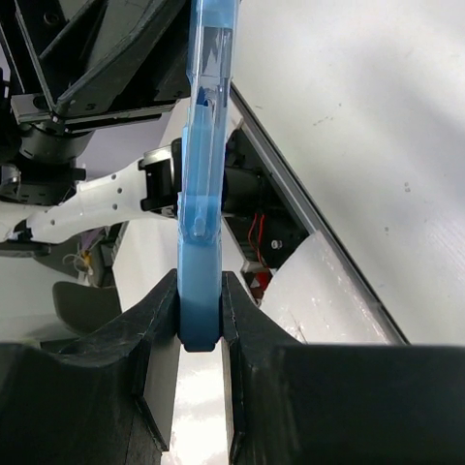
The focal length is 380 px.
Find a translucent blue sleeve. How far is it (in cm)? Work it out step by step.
Position in the image: (213, 16)
Edge pixels: (183, 174), (223, 176)
Size in the image = sqrt((223 - 183)^2 + (176 - 174)^2) = 40 px
Actual size ≈ 1.1 cm
Distance from the camera = focal length * actual size / size in the image = 380 * 1.1 / 40 = 10.5 cm
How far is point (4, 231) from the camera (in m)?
0.448
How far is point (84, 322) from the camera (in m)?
1.789
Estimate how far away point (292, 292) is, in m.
0.432
